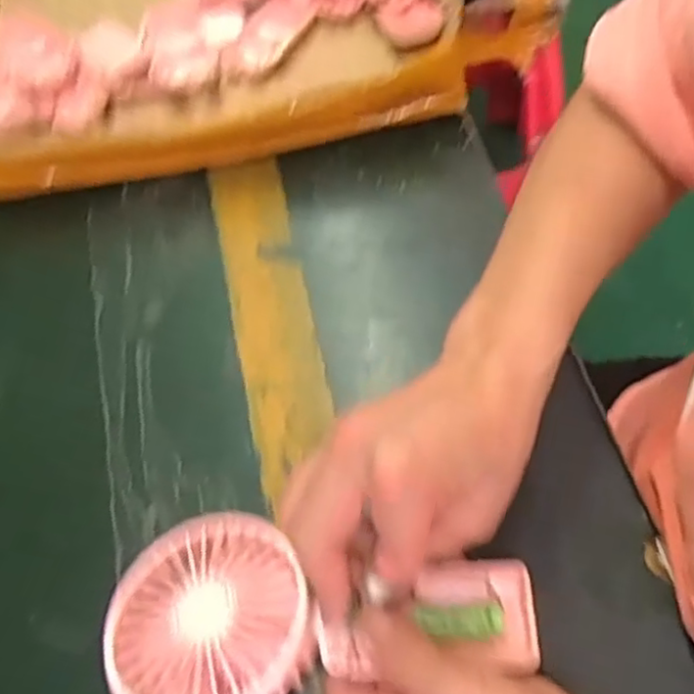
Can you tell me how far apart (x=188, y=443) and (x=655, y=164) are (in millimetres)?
294

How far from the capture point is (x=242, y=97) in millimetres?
553

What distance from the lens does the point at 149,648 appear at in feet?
0.949

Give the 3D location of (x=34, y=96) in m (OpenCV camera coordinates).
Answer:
(-0.235, -0.192, 0.545)

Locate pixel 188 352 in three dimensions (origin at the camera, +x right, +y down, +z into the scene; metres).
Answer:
(-0.101, 0.004, 0.446)

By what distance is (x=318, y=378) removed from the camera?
16.34 inches

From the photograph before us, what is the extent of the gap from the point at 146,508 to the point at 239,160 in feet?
0.856

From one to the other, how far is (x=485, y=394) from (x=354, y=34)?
42.2 cm

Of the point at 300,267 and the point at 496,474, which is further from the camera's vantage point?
the point at 300,267

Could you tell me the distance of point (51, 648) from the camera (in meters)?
0.357

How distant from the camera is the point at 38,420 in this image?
453 millimetres

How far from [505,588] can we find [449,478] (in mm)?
84

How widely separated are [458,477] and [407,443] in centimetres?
2.5

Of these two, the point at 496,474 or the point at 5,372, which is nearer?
the point at 496,474

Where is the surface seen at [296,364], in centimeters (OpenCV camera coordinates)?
(-3.0, 1.1, 41.6)

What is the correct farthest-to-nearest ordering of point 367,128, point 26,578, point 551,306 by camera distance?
1. point 367,128
2. point 26,578
3. point 551,306

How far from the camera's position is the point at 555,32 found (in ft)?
3.245

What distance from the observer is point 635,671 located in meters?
0.297

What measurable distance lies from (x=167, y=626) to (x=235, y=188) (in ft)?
1.017

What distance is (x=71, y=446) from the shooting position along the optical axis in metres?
0.447

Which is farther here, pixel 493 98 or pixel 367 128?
pixel 493 98

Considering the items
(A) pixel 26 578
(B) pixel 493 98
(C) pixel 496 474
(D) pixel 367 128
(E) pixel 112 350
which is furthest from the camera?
(B) pixel 493 98

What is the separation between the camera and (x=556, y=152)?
0.315 meters
